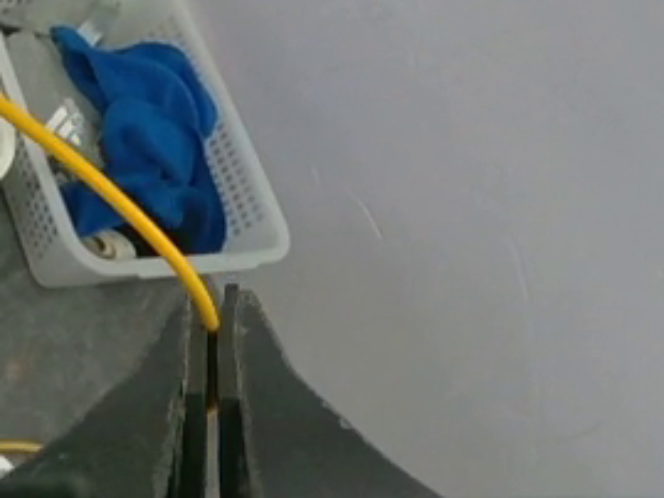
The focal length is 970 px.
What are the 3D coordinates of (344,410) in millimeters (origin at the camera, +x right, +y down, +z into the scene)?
(10, 158, 970)

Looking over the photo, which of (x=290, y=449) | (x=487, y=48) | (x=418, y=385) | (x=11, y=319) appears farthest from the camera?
(x=418, y=385)

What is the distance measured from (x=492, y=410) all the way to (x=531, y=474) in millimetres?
63

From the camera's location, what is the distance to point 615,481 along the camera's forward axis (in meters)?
0.841

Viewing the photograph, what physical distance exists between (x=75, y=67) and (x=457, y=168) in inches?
13.87

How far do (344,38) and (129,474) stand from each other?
852 millimetres

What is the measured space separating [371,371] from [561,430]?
18.4 cm

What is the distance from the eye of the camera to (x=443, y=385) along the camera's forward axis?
2.985ft

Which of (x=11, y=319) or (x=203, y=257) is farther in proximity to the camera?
(x=203, y=257)

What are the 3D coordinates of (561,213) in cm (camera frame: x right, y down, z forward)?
(18.8, -3.1, 82.5)

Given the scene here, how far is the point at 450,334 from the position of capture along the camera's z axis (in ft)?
2.941

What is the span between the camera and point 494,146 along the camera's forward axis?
0.844m

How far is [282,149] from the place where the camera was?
95.7cm

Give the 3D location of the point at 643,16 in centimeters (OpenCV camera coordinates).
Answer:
(23.8, -18.1, 76.3)

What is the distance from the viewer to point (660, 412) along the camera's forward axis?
81.3 cm

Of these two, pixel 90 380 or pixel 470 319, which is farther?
pixel 470 319

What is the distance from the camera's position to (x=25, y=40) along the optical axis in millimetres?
837

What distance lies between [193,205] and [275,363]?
0.785m

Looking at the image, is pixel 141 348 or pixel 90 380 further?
pixel 141 348

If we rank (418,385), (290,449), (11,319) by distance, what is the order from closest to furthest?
(290,449) < (11,319) < (418,385)

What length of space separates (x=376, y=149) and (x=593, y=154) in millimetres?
198

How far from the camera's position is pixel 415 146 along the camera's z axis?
0.882 m

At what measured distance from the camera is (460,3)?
837 mm
